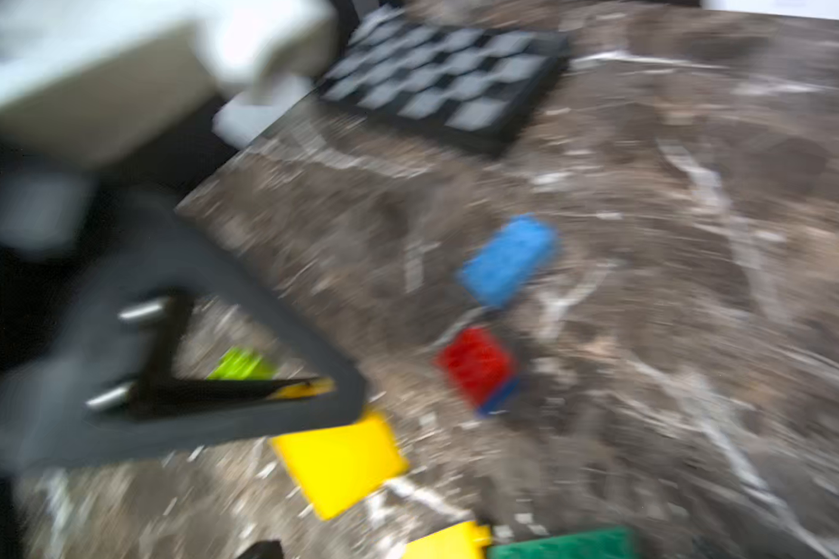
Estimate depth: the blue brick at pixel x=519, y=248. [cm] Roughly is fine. 28cm
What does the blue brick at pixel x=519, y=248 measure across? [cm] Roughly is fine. 4cm
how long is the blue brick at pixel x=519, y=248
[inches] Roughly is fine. 3in
